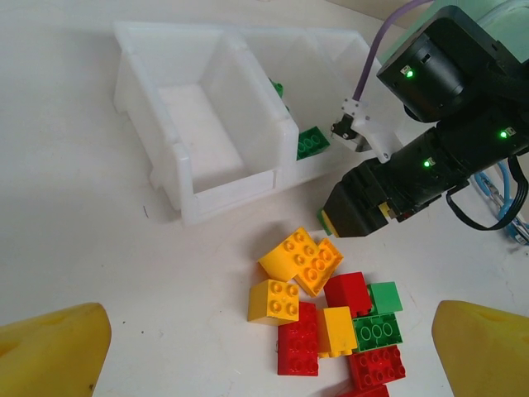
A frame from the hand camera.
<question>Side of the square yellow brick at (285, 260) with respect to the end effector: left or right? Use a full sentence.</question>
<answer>Relative to the end effector, the square yellow brick at (285, 260) falls on the right.</answer>
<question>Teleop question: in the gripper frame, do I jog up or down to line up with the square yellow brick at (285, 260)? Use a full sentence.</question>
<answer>To aim directly at the square yellow brick at (285, 260), the end effector must shift, in its own frame, down.</answer>
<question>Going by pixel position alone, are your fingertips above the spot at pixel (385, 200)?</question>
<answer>No.</answer>
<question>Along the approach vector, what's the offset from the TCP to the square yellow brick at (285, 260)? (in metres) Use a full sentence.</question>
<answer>Along where the gripper points, the separation between its tips and the square yellow brick at (285, 260) is 0.176 m.</answer>
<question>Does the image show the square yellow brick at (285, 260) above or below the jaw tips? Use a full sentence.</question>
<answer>In the image, the square yellow brick at (285, 260) is above the jaw tips.</answer>
